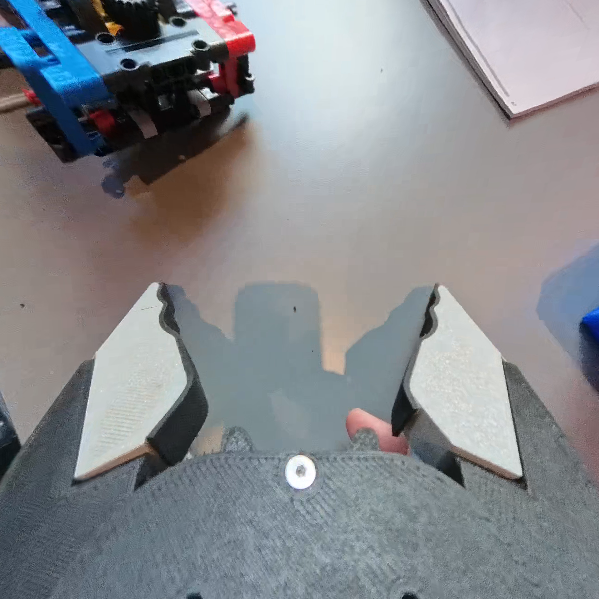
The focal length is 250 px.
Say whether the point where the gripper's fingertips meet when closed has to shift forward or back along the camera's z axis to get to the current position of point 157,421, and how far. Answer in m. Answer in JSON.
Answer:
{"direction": "back", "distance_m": 0.091}

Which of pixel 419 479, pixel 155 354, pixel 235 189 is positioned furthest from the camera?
pixel 235 189

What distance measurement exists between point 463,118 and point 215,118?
0.539 feet

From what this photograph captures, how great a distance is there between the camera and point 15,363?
0.448ft

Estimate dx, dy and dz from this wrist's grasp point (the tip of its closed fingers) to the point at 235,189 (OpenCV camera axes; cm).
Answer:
(-3.9, -5.4, 0.4)

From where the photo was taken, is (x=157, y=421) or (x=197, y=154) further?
(x=197, y=154)

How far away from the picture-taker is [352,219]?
0.15 metres

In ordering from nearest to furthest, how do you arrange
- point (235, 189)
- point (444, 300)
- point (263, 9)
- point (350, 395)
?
point (444, 300) < point (350, 395) < point (235, 189) < point (263, 9)

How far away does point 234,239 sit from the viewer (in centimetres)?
15.1

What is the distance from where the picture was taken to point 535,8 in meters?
0.18

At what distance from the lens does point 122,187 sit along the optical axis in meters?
0.16

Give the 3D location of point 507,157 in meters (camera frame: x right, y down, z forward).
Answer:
(0.133, -0.091, 0.161)

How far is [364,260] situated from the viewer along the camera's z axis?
0.15m

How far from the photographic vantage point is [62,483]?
0.05 m

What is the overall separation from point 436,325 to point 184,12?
0.19 m

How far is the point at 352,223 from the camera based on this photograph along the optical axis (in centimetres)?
15.3

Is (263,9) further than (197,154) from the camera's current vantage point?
Yes

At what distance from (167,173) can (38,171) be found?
0.08m

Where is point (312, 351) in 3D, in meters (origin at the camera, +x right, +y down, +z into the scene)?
(0.007, 0.029, 0.138)

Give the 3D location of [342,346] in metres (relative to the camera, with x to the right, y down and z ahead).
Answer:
(0.024, 0.026, 0.139)

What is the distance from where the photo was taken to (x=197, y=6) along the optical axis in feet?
0.41

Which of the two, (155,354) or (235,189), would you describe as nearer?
(155,354)

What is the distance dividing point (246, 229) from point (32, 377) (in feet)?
0.46

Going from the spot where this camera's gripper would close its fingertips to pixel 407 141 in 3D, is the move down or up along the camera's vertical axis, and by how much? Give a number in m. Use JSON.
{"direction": "up", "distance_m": 0.089}

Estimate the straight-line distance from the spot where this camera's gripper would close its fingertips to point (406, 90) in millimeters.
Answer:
148

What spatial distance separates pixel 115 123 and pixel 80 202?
0.193ft

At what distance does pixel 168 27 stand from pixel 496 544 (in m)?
0.21
